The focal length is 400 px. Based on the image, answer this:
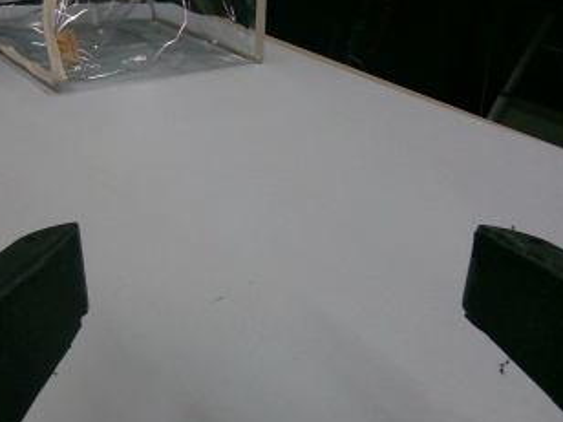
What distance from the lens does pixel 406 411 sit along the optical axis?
15.2 centimetres

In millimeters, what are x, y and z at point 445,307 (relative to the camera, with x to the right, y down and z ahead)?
(79, 47, 202)

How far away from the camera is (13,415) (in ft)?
0.20

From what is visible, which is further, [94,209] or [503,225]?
[503,225]

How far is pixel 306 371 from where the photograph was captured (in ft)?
0.51

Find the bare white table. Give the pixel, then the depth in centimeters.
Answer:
(265, 178), 26.8 centimeters

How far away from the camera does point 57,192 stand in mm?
211

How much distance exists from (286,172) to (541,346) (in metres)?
0.21

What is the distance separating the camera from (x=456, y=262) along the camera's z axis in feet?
0.77

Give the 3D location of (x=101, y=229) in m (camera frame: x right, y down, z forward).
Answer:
(-0.092, 0.009, 0.195)

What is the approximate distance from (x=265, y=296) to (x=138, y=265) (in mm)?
62

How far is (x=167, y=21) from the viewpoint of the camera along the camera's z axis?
49.1 cm

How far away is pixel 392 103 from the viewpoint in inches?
17.40

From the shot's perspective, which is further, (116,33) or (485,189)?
(116,33)

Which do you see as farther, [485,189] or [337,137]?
[337,137]

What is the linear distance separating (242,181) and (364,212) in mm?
80

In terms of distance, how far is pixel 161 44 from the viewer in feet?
1.45

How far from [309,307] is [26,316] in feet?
0.44

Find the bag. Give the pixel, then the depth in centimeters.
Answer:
(119,37), 43.4 centimeters
